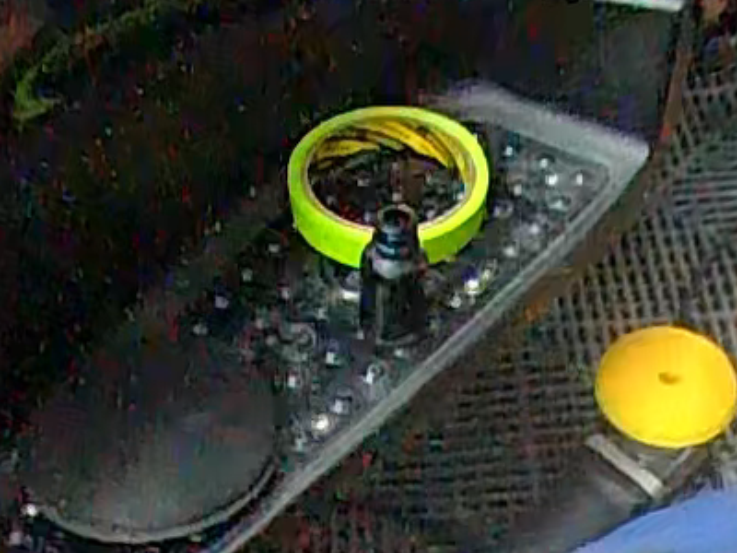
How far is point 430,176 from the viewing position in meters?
0.551

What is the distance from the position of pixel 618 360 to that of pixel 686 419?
0.060 meters

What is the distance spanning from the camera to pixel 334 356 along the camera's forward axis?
0.477 metres

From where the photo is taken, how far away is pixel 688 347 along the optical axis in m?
0.721

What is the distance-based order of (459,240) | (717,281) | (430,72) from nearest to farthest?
(459,240) < (430,72) < (717,281)

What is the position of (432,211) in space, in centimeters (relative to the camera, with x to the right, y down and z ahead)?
(3.2, -3.2, 55.3)

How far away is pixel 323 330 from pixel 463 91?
0.156 meters

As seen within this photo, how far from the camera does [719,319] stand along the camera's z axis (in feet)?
2.932

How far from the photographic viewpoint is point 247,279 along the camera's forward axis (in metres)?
0.498

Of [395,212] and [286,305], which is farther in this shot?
[395,212]

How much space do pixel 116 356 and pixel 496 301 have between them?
0.168 meters

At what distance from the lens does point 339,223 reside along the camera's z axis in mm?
507

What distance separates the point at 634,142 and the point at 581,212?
0.153 ft

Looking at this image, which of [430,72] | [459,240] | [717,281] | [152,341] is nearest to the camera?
[152,341]

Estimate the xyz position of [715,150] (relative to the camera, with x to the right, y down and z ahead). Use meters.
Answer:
(0.309, -0.111, 0.977)

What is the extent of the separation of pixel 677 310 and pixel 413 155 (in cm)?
43.2

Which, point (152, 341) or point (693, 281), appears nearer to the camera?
point (152, 341)

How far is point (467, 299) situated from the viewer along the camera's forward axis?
49.6 centimetres

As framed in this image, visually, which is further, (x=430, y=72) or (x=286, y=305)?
(x=430, y=72)

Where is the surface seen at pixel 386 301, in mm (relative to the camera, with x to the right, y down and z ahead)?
(8, 11, 479)

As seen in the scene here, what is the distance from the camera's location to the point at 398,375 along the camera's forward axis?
47.3 cm

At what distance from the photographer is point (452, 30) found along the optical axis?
534mm

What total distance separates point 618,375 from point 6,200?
16.69 inches
